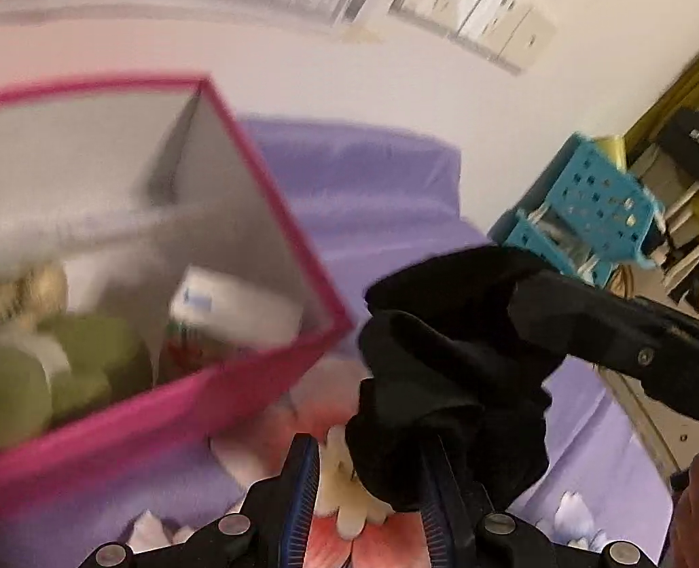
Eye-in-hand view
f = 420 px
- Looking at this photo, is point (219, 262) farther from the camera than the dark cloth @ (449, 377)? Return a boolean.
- true
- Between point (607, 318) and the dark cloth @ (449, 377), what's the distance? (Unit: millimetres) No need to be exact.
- About 47 mm.
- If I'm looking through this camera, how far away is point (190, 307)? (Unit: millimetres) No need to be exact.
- Roughly 154 mm.
